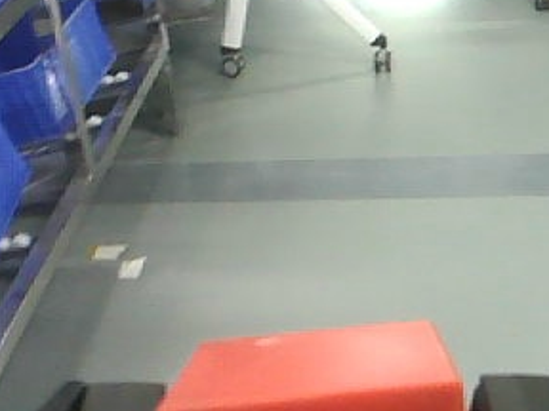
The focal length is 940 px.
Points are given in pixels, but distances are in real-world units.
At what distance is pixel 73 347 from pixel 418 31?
62.01 inches

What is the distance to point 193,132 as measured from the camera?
2.41m

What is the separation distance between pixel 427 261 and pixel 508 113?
670 millimetres

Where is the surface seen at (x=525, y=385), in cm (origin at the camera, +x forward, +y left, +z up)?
(10.3, -2.8, -2.0)

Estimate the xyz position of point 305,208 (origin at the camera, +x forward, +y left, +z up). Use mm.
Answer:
(2063, -70, -7)

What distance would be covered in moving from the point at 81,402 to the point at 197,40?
9.453 ft

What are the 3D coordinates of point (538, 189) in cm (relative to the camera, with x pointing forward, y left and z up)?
(203.8, -58.0, 3.5)

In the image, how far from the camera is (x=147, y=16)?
90.38 inches

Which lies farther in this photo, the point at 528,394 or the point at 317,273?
the point at 317,273

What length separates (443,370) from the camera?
0.10 metres

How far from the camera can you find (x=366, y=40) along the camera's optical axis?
260.0 centimetres

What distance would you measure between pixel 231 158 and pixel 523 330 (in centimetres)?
89.2

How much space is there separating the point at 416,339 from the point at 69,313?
1.77m

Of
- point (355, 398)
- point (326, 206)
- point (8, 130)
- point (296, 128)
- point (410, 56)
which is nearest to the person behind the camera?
point (355, 398)

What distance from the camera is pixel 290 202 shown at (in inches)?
82.38

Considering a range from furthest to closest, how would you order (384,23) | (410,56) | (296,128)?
(384,23) → (410,56) → (296,128)

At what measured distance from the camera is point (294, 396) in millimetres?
96

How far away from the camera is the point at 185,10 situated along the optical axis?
238.6 centimetres

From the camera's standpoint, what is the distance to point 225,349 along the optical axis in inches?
4.54

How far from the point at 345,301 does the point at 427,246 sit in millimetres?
239

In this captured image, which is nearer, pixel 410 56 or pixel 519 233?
pixel 519 233

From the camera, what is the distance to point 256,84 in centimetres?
263.0

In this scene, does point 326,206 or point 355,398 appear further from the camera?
point 326,206
